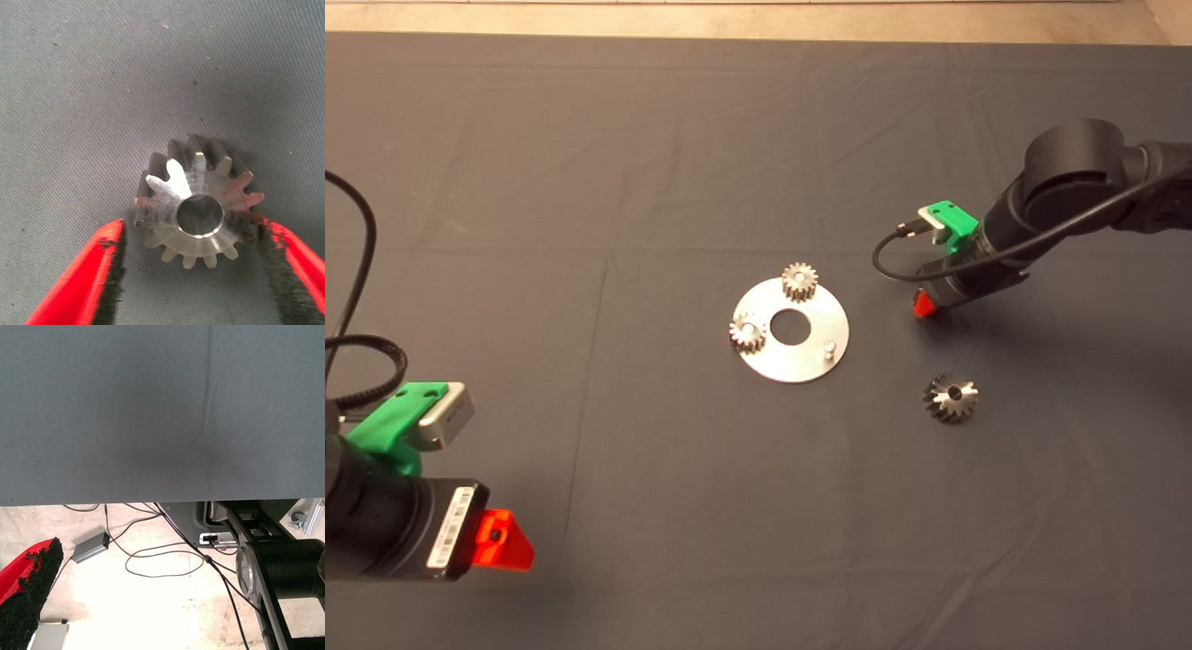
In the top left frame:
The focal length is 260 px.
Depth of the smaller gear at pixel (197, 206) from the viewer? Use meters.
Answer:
approx. 0.09 meters
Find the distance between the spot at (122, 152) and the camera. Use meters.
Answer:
approx. 0.10 meters
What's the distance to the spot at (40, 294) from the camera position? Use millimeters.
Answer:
approx. 125 millimeters
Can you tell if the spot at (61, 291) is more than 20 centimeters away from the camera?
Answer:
no
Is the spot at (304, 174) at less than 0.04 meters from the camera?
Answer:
no
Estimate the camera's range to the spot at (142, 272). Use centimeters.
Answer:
approx. 12 centimeters
